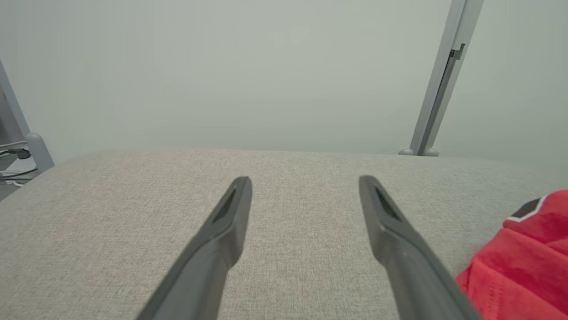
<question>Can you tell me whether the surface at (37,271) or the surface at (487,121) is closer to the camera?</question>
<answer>The surface at (37,271)</answer>
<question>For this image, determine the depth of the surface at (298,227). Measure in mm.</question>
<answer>251 mm</answer>
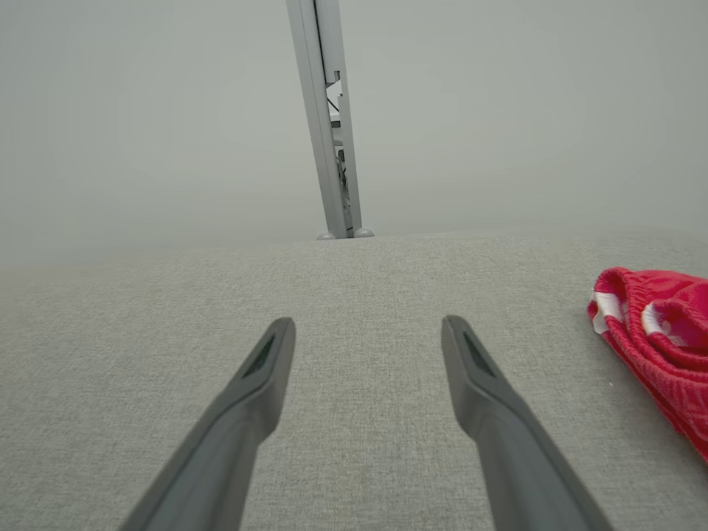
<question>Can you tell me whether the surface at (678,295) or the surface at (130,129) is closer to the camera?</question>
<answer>The surface at (678,295)</answer>
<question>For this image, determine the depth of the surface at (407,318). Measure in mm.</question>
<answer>256 mm</answer>
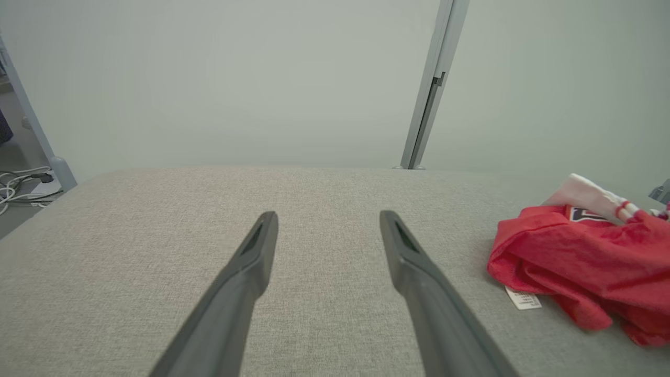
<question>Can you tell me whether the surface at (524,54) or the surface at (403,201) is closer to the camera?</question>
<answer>The surface at (403,201)</answer>
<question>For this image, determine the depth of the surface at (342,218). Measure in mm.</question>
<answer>314 mm</answer>
